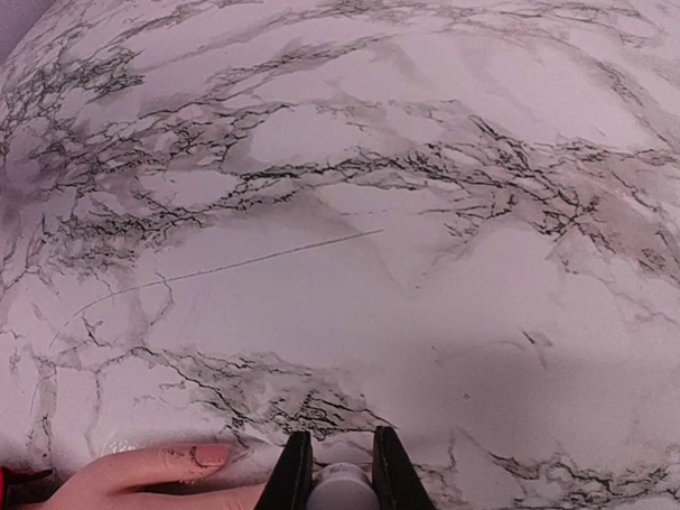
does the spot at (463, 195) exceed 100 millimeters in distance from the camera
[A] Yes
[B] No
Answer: [A]
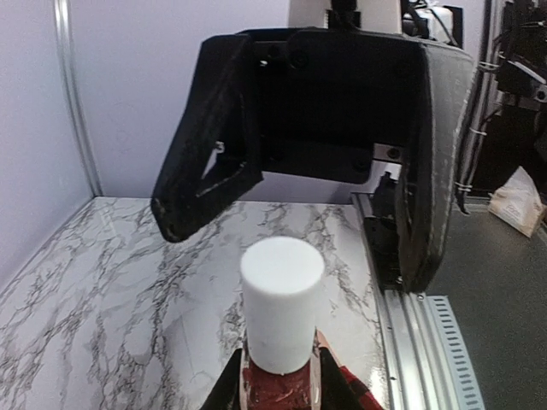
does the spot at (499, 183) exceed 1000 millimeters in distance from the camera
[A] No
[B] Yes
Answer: [A]
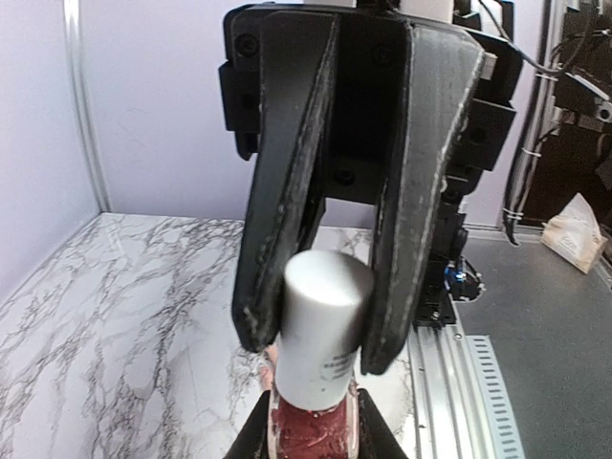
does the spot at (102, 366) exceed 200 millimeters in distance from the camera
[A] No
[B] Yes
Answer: [B]
